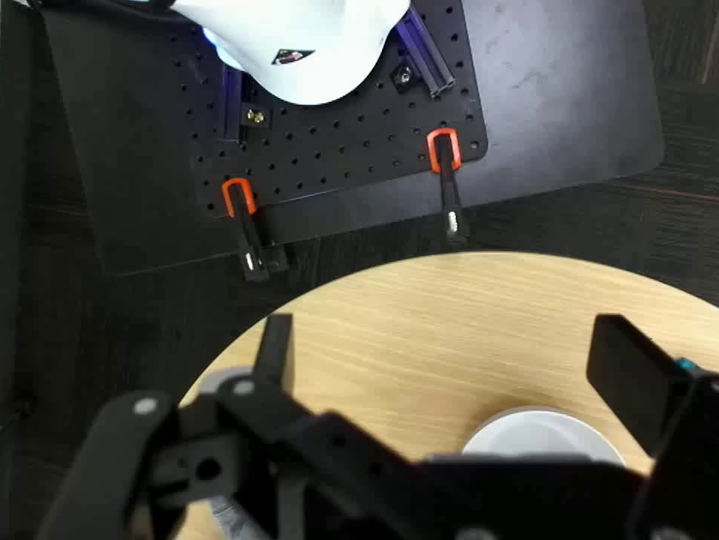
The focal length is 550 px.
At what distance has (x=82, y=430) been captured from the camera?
1536 millimetres

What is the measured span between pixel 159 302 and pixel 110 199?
35.45 inches

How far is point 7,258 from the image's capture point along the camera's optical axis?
1472 mm

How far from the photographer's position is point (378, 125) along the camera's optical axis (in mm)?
546

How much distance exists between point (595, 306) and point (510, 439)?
0.553ft

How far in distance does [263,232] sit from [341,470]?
524 mm

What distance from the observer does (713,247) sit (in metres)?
1.25

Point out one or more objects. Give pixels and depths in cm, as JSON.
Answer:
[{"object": "bowl", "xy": [542, 435], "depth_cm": 59.7}]

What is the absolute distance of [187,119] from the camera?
0.58 metres

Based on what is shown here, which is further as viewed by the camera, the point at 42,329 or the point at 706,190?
the point at 42,329

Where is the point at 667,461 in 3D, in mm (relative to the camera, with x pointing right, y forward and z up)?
(49, 89, -30)

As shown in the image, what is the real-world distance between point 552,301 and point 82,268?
51.44 inches

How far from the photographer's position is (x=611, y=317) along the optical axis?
15.5 centimetres

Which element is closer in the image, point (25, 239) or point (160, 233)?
point (160, 233)

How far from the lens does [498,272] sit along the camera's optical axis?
0.60 m

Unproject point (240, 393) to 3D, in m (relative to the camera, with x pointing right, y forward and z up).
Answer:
(-0.024, 0.111, -0.025)

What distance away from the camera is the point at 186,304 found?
4.742ft

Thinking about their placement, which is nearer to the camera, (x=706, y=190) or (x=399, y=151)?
(x=399, y=151)
